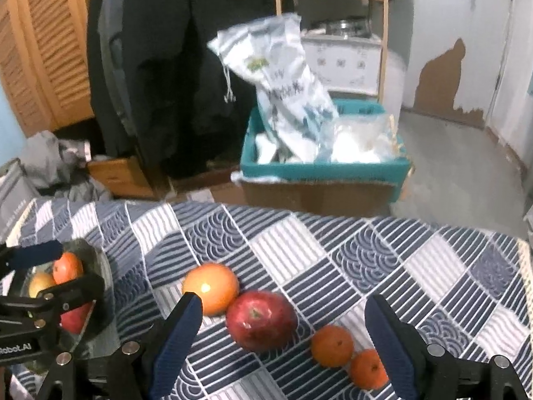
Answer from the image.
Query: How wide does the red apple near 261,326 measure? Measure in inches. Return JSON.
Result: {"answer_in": 2.8}
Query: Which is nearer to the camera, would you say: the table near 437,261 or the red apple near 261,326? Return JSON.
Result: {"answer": "red apple"}
